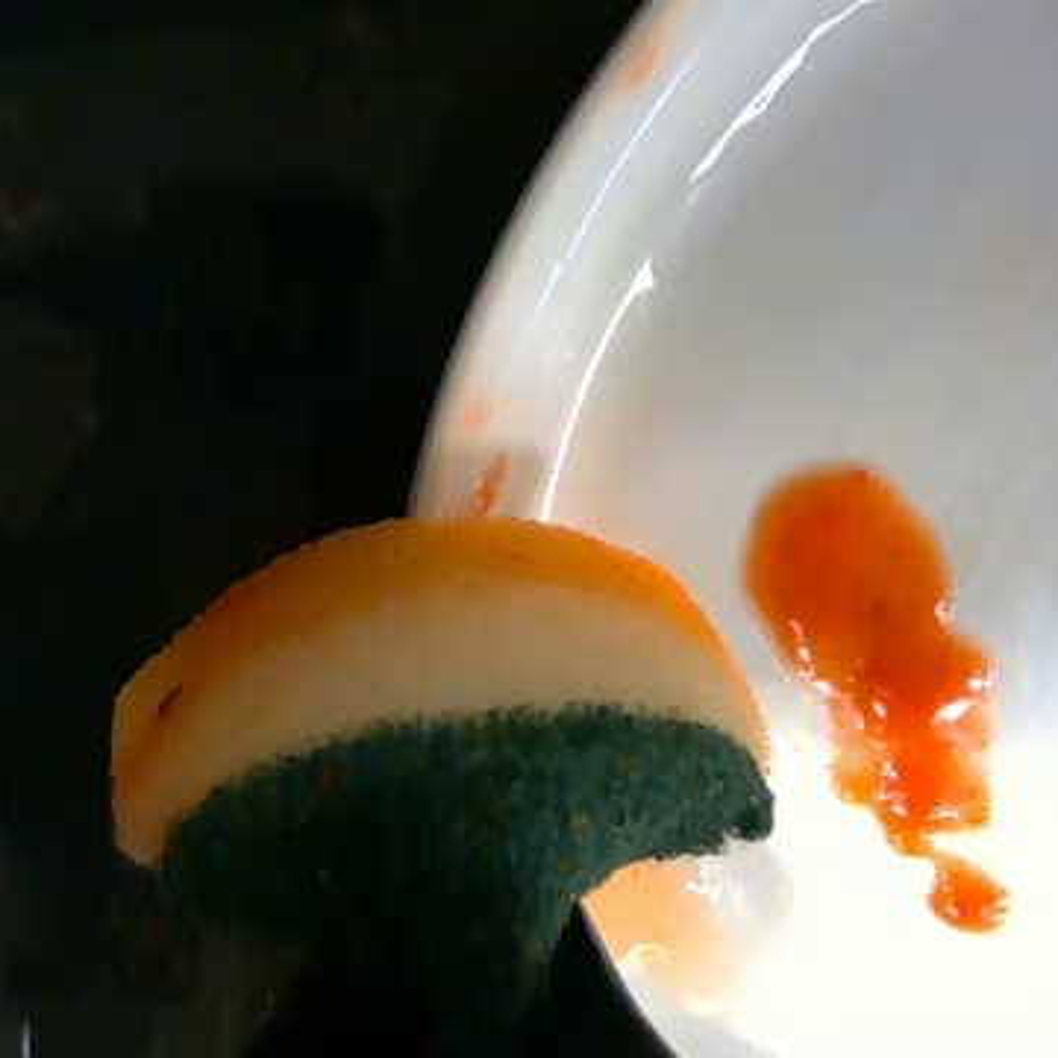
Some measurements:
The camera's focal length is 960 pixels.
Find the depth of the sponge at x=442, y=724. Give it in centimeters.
About 7.4 cm
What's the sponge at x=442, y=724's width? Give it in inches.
About 1.9 in
